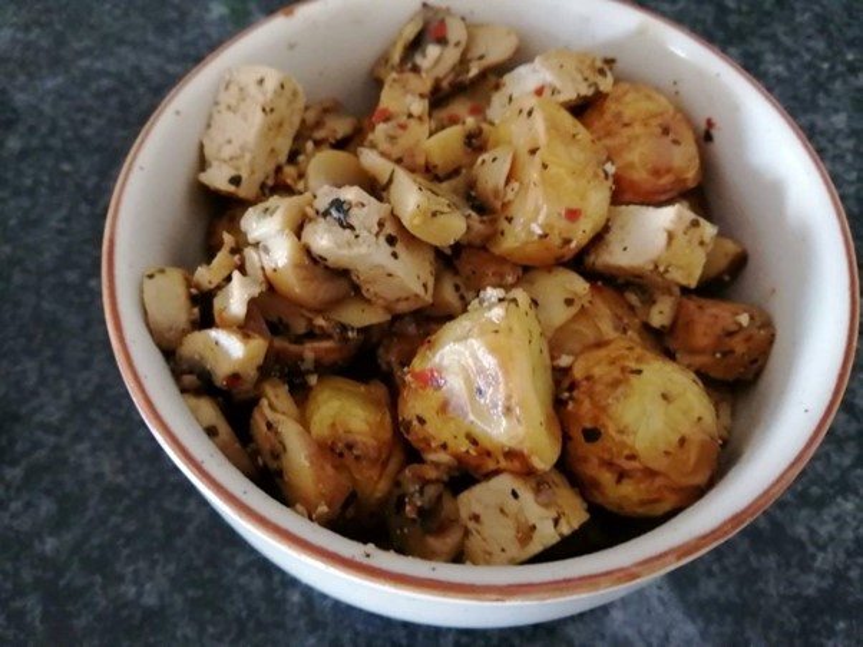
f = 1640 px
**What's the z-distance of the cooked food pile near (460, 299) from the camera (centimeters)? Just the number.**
31.9

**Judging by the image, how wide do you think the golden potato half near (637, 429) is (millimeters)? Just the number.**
29

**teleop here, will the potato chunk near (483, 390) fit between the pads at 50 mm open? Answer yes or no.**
yes

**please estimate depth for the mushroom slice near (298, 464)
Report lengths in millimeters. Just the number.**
299

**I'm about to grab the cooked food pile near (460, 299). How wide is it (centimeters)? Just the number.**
11.8

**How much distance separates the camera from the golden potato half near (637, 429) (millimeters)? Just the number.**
303

